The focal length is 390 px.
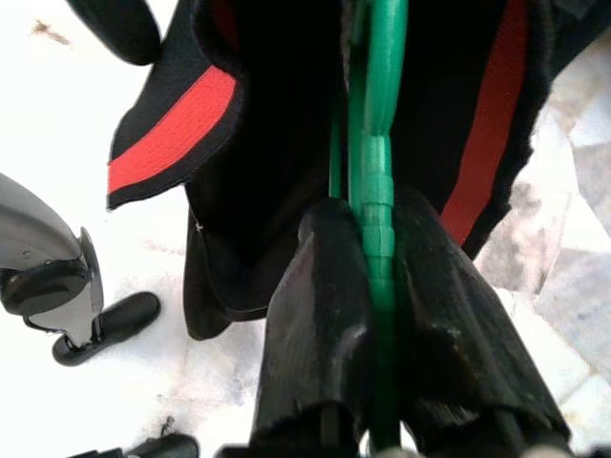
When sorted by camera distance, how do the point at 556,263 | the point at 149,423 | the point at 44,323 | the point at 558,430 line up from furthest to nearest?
the point at 556,263, the point at 149,423, the point at 44,323, the point at 558,430

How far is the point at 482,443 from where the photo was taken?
0.061m

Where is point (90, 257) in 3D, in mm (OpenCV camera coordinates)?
(-222, 36, 394)

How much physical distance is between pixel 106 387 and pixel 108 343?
0.255 ft

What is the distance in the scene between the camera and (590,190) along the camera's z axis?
1030 mm

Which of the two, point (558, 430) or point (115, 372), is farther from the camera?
point (115, 372)

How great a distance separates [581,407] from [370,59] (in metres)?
1.043

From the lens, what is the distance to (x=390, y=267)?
2.59 inches

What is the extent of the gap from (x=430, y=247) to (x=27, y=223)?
1.123 ft

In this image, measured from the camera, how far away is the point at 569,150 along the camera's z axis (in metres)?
1.068

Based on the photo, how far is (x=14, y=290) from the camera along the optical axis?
332 millimetres

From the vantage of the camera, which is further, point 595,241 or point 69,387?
point 595,241

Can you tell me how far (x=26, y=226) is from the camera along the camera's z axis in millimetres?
305

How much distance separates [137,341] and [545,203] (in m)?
0.997

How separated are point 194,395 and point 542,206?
0.922m

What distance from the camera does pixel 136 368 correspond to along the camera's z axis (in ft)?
2.215

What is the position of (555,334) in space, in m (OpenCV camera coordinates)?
(0.561, 0.255, 0.869)

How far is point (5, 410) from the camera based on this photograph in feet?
2.051

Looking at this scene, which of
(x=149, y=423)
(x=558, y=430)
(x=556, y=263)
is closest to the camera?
(x=558, y=430)

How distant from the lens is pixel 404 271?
0.062 m

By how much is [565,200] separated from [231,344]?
908 millimetres

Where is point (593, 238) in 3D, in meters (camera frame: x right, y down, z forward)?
(0.727, 0.042, 0.977)

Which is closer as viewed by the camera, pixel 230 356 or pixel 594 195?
pixel 230 356
